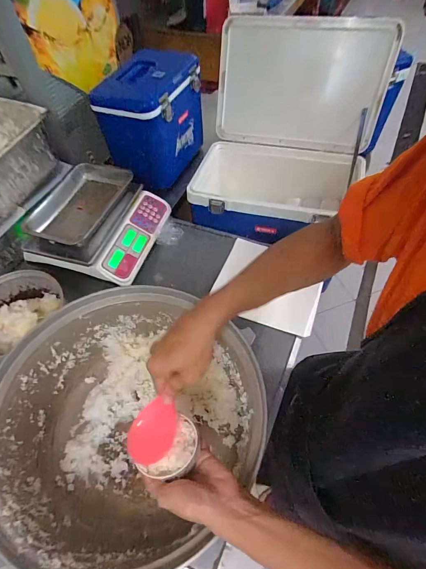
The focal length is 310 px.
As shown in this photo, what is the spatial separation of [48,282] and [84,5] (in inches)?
31.72

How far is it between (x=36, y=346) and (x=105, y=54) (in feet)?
3.217

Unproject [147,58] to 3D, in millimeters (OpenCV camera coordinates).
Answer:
(-194, -650, 982)

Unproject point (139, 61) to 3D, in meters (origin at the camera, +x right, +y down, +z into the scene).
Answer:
(-0.218, -0.642, 0.980)

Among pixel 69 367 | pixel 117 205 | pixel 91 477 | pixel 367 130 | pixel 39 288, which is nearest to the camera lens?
pixel 91 477

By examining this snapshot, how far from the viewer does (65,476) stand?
0.582 meters

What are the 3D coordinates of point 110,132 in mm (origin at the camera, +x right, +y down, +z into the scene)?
(-330, -479, 1052)

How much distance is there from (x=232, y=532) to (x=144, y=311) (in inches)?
17.25

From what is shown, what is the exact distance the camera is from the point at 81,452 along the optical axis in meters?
0.604

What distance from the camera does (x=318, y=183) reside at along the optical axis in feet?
3.737

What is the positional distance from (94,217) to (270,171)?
0.590 meters

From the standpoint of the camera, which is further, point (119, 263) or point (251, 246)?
point (251, 246)

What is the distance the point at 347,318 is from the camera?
1.794m

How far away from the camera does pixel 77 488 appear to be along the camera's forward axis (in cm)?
57.8

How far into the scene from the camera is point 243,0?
1855 millimetres

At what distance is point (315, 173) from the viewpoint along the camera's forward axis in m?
1.115

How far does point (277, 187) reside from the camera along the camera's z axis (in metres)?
1.145

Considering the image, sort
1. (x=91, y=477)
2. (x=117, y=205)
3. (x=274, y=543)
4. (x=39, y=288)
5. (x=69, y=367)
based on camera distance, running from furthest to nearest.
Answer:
(x=117, y=205) > (x=39, y=288) > (x=69, y=367) > (x=91, y=477) > (x=274, y=543)

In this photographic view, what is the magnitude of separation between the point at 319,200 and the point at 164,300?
79.1 centimetres

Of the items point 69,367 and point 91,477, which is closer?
point 91,477

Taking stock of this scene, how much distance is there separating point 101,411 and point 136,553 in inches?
11.15

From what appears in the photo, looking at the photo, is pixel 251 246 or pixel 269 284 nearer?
pixel 269 284

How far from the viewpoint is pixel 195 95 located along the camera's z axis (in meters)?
1.016
